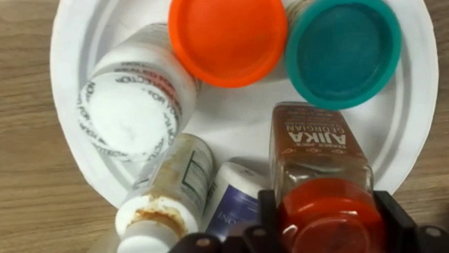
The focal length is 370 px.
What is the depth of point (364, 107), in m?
0.23
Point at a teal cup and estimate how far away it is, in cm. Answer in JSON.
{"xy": [343, 50], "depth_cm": 16.2}
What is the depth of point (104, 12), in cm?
19.2
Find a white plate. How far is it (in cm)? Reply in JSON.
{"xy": [424, 64], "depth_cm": 19.9}
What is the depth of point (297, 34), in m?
0.15
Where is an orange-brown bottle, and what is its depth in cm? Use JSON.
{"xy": [319, 135], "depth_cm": 17.8}
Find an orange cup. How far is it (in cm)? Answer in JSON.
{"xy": [227, 30], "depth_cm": 15.8}
